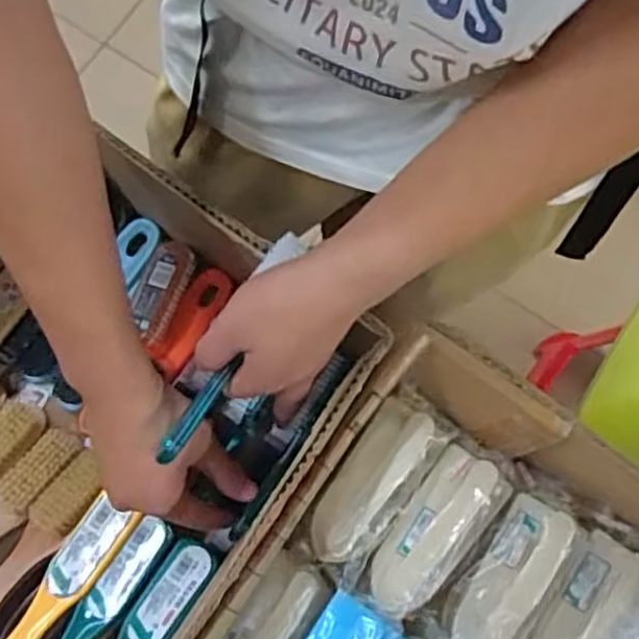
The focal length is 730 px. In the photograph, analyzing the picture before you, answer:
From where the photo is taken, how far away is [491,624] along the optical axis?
1.774 feet

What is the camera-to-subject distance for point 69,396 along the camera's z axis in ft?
1.890

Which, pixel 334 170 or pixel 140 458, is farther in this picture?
pixel 334 170

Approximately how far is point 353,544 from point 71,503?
21.9 cm

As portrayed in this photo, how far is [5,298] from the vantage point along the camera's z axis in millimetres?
577

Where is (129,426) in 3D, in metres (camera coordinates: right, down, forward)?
(-0.123, 0.069, 0.465)

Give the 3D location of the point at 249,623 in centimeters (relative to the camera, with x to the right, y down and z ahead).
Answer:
(-5.3, 22.7, 53.8)

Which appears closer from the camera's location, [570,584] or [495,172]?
[495,172]

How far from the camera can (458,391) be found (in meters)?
0.561

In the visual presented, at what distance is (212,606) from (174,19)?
413 millimetres

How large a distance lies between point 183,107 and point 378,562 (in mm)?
389

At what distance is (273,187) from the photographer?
2.002 feet

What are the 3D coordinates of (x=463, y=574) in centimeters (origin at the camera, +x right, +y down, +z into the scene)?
(11.0, 19.8, 57.6)

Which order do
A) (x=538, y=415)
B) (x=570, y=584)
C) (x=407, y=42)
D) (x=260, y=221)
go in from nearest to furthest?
(x=407, y=42), (x=538, y=415), (x=570, y=584), (x=260, y=221)

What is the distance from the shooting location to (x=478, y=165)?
0.383 meters

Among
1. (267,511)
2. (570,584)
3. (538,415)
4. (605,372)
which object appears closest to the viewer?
(267,511)

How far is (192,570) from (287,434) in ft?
0.413

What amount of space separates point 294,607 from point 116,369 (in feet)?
0.758

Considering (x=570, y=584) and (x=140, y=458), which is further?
(x=570, y=584)

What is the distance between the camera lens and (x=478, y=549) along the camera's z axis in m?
0.579

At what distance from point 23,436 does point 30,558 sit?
0.311ft

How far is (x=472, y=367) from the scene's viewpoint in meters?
0.519

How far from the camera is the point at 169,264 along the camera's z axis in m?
0.600
